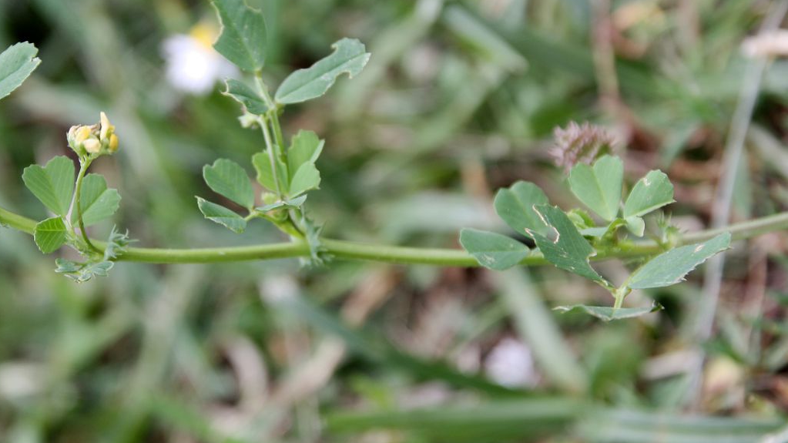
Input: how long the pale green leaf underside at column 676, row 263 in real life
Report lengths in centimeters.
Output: 1.5 centimeters
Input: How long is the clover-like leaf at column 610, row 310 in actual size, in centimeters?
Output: 1.3 centimeters
